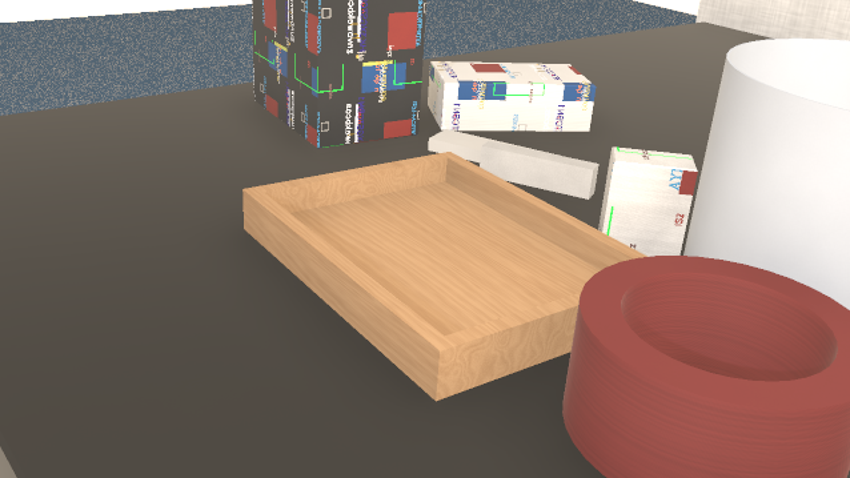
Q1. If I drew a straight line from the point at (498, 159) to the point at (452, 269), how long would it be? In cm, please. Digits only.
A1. 15.2

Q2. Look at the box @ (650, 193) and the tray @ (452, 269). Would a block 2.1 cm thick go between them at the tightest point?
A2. no

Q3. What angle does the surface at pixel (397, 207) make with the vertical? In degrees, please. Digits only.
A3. 90

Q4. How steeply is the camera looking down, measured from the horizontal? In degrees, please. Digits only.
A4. 25

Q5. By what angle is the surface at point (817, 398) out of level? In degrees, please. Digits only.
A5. 0

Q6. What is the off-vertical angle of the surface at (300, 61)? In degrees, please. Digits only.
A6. 0

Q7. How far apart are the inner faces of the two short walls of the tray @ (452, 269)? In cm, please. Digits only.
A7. 16.6

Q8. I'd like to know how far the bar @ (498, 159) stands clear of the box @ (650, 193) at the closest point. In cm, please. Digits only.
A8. 6.3

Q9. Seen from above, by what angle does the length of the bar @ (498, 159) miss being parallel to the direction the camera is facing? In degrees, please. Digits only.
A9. 66

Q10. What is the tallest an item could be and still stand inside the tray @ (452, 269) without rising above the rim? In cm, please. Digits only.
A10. 1.6

